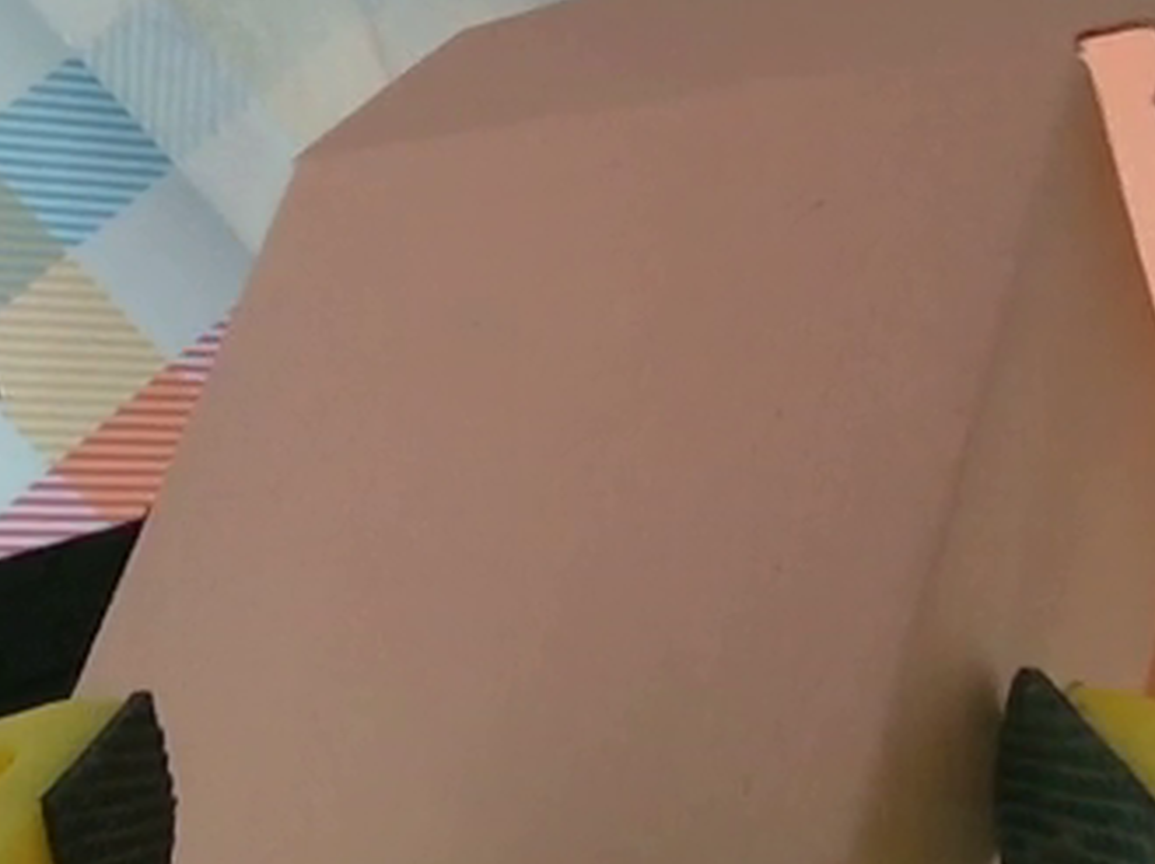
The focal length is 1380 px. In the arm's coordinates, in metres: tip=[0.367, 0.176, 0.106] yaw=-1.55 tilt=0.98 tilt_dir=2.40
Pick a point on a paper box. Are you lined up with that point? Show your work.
Paper box: pixel (694, 397)
Spot straight below the gripper: (637, 704)
Gap right in the image ~ -0.013 m (as if seen from straight overhead; perspective puts the point's pixel right of the landing spot)
Gap up in the image ~ -0.002 m
Image right, in the arm's axes = (cos(yaw), sin(yaw)) = (cos(-1.55), sin(-1.55)) = (0.021, -1.000)
Image up, in the arm's axes = (-sin(yaw), cos(yaw)) = (1.000, 0.021)
Move = gap right * image right + gap up * image up = -0.013 * (0.021, -1.000) + (-0.002) * (1.000, 0.021) = (-0.002, 0.013) m
Target = tip + move = (0.367, 0.176) + (-0.002, 0.013) = (0.365, 0.189) m
Distance to move = sqrt((-0.002)**2 + 0.013**2) = 0.013 m
Lined up (within 0.02 m)? 0.013 < 0.02, so yes
